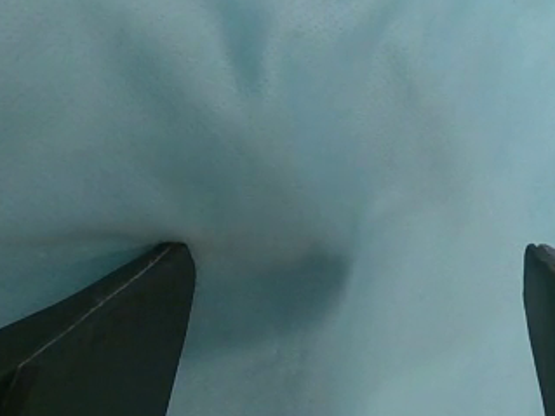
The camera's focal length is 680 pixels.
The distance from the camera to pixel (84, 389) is 4.1 in.
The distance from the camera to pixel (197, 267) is 6.4 in.
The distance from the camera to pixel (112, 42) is 5.6 in.
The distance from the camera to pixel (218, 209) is 6.3 in.
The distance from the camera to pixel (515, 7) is 7.2 in.
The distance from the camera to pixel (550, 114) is 7.8 in.
